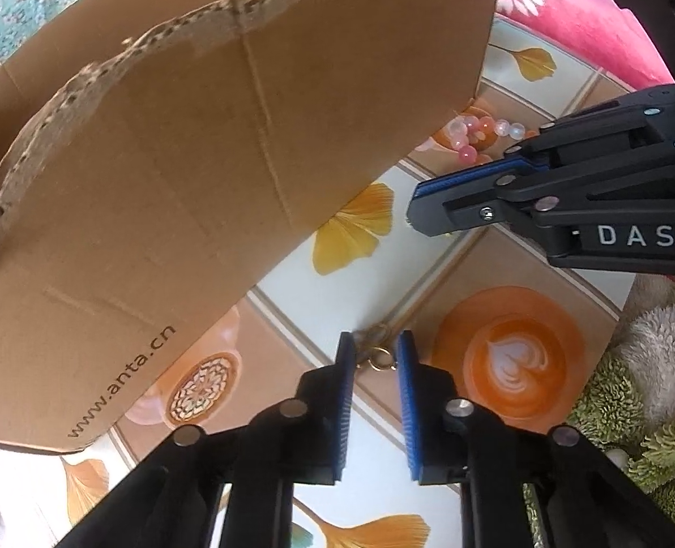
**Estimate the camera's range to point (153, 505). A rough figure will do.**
5 centimetres

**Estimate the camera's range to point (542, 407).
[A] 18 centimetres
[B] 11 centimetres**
B

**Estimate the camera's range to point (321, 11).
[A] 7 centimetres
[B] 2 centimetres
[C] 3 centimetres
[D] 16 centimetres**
A

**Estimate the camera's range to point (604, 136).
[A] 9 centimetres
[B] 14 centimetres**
A

